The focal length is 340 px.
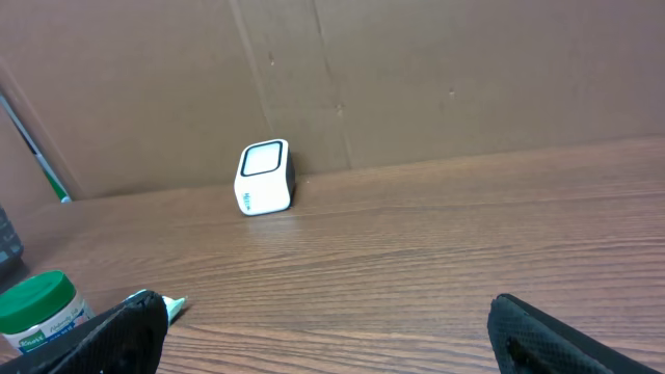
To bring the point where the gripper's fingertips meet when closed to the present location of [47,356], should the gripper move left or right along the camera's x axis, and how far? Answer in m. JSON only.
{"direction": "left", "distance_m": 0.050}

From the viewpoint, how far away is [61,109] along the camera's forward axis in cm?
78.7

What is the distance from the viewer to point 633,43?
1.529ft

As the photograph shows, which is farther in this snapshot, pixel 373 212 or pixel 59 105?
pixel 59 105

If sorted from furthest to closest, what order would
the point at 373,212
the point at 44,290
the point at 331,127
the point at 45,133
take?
the point at 45,133, the point at 331,127, the point at 373,212, the point at 44,290

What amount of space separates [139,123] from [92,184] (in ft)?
0.90

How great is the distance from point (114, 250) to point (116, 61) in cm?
38.9

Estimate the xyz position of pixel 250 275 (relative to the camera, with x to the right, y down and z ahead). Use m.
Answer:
(-0.100, 0.115, 0.427)

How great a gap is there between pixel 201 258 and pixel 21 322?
0.20 m

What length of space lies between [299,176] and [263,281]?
12.15 inches

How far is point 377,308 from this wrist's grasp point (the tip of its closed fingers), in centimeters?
25.7

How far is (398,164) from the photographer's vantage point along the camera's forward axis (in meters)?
0.63

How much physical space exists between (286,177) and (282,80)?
0.19 m

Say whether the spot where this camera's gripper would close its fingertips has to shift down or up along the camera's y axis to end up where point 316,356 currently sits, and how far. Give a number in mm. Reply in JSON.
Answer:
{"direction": "down", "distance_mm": 117}

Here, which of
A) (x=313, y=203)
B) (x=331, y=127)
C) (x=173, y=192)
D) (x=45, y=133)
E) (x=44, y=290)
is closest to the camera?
(x=44, y=290)

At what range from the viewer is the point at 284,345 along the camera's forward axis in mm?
317

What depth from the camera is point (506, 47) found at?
505mm

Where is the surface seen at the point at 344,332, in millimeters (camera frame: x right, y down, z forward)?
(14, 138, 315)

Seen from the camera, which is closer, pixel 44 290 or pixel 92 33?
pixel 44 290

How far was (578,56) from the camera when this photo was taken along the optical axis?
48.8 cm

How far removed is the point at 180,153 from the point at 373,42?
1.591 feet

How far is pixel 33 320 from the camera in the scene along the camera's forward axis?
1.065 ft

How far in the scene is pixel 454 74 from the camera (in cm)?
54.0

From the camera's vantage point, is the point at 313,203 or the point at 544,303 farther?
the point at 313,203

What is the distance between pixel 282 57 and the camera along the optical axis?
0.59 metres

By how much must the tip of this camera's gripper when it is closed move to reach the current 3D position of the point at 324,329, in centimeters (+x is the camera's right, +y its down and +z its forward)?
(-0.4, 10.4, 22.9)

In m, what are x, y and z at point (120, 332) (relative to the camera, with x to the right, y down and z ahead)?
(-0.047, 0.033, 0.075)
